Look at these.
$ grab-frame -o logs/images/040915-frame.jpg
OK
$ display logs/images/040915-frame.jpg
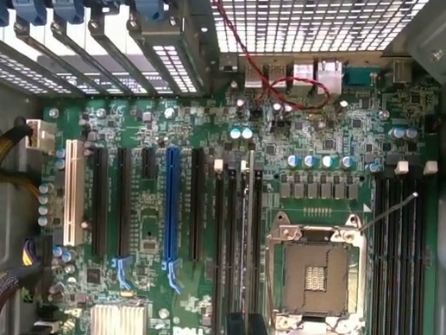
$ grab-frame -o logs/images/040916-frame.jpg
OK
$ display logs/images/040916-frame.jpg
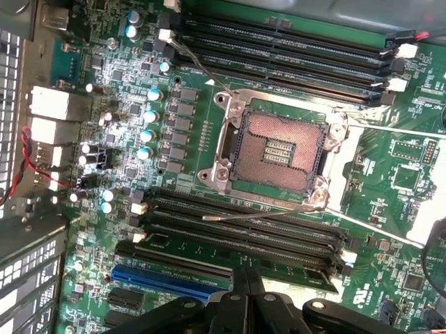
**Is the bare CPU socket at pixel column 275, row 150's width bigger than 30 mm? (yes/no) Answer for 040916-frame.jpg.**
Yes

